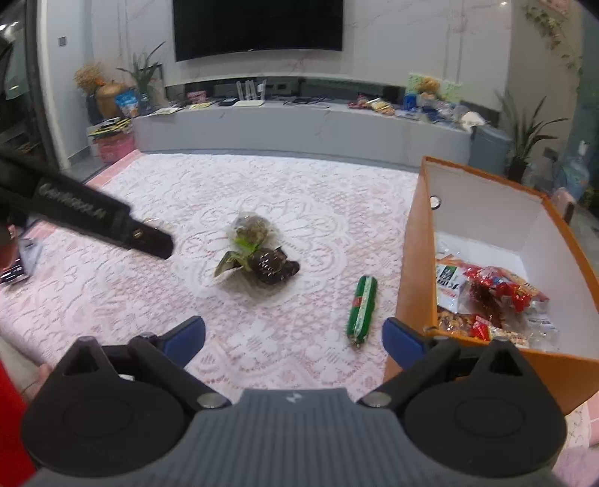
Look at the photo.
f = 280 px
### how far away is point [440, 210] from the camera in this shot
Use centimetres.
39.0 cm

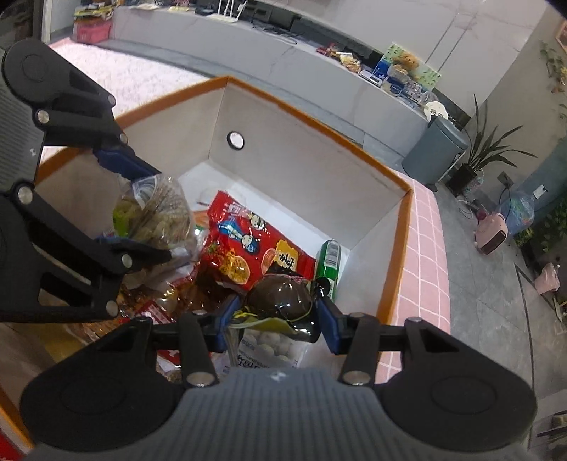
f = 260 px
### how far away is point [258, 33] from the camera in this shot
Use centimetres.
125.2 cm

